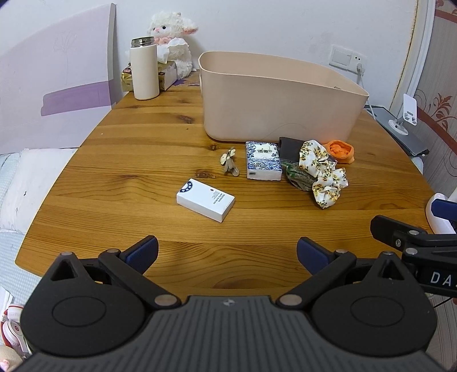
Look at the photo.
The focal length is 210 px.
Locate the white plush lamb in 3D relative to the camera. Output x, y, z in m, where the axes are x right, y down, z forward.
(-0.175, -0.457, 0.475)
